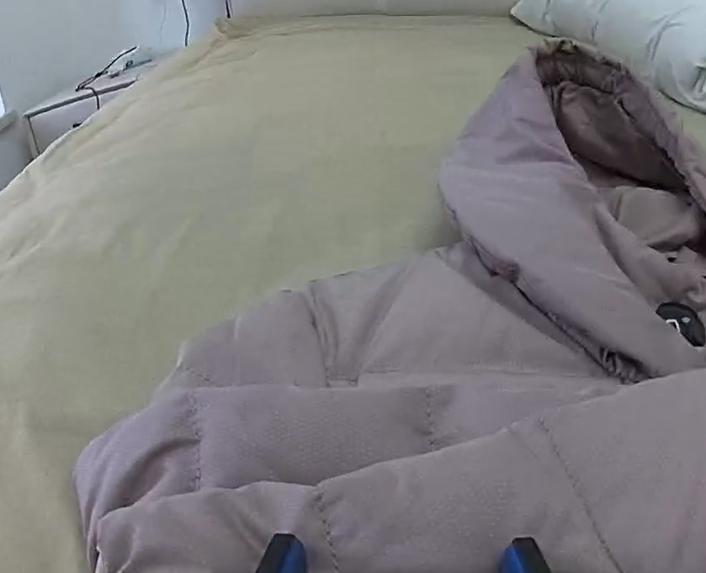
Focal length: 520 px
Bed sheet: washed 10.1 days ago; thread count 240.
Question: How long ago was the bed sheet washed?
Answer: 10.1 days ago

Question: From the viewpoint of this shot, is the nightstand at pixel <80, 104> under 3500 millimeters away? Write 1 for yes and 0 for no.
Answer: 1

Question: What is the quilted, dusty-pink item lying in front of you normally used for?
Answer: Keeping a person warm

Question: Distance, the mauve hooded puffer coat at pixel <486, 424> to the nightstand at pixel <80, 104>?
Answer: ~1716 millimeters

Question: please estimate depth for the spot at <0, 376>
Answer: ~242 millimeters

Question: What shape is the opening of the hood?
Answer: The hood's opening is roughly oval.

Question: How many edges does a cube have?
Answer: A cube has twelve edges.

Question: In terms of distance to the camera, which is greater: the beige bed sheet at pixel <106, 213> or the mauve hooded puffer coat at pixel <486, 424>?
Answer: The beige bed sheet

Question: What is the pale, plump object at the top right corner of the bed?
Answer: It is a pillow.

